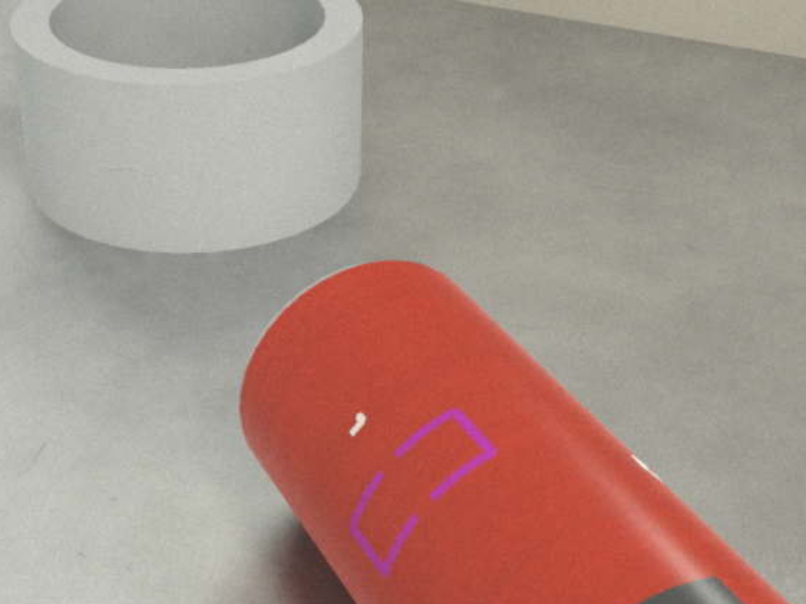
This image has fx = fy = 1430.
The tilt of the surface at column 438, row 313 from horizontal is 10 degrees.
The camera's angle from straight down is 58 degrees.
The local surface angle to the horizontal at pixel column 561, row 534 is 15 degrees.
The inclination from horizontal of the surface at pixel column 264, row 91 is 90 degrees.
